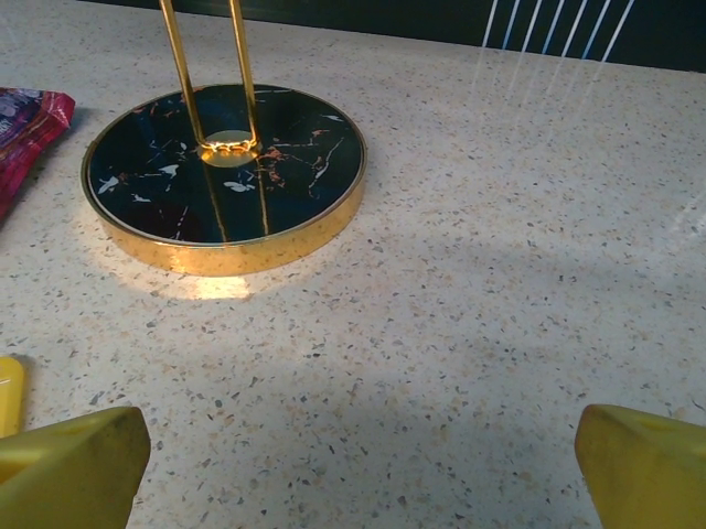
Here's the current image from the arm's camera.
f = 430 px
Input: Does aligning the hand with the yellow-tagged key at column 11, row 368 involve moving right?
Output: no
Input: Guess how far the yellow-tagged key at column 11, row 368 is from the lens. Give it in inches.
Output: 7
